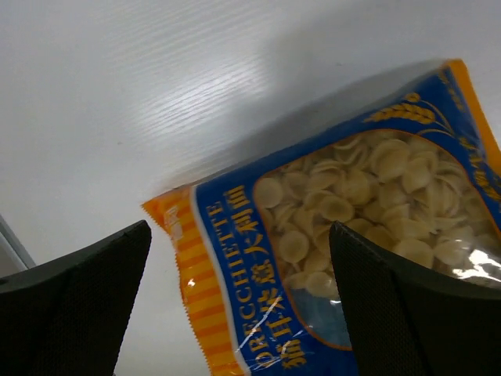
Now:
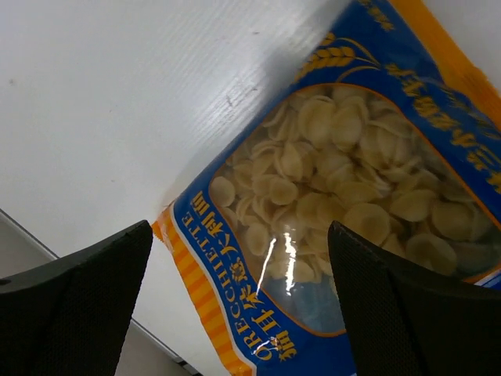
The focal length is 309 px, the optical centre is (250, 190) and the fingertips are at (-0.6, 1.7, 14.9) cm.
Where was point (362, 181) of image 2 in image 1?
[418, 221]
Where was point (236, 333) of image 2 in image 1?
[241, 334]
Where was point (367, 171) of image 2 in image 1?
[425, 214]
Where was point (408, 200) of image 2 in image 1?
[450, 246]
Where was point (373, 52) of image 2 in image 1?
[451, 123]
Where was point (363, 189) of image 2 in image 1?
[417, 227]
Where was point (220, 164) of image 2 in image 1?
[273, 167]
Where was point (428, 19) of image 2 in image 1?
[481, 114]
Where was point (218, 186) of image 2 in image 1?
[266, 186]
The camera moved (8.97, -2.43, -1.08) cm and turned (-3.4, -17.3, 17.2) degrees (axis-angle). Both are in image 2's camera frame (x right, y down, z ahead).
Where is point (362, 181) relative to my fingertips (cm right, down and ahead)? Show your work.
In image 1: (418, 221)
Lens distortion: small
Without the rotation = (418, 221) rotated by (3.4, 17.3, -17.2) degrees = (566, 128)
Parallax in x = 566 - 362 = 204 px
Pixels from centre = 566 - 250 = 316 px
Depth = (focal length * move right - pixels from centre * move ahead) / parallax = (309 * 8.97 - 316 * (-1.08)) / 204 = (2771.73 - (-341.28)) / 204 = 3113.01 / 204 = 15.3 cm
Right of the camera = (x - centre x) * depth / focal length = (362 - 250) * 15.3 / 309 = 5.5 cm
Down from the camera = (y - centre y) * depth / focal length = (181 - 190) * 15.3 / 309 = -0.4 cm
From the fingertips = (right, down, depth) - fingertips = (5.5, -0.4, 15.3) - (-0.6, 1.7, 14.9) = (6.1, -2.1, 0.4) cm
If I closed now, would that point be between the fingertips? no
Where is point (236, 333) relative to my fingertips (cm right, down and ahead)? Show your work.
In image 1: (241, 334)
Lens distortion: small
Without the rotation = (241, 334) rotated by (3.4, 17.3, -17.2) degrees = (377, 302)
Parallax in x = 377 - 236 = 141 px
Pixels from centre = 377 - 250 = 127 px
Depth = (focal length * move right - pixels from centre * move ahead) / parallax = (309 * 8.97 - 127 * (-1.08)) / 141 = (2771.73 - (-137.16)) / 141 = 2908.89 / 141 = 20.6 cm
Right of the camera = (x - centre x) * depth / focal length = (236 - 250) * 20.6 / 309 = -0.9 cm
Down from the camera = (y - centre y) * depth / focal length = (333 - 190) * 20.6 / 309 = 9.5 cm
From the fingertips = (right, down, depth) - fingertips = (-0.9, 9.5, 20.6) - (-0.6, 1.7, 14.9) = (-0.3, 7.8, 5.7) cm
If I closed now, would that point be between the fingertips? no
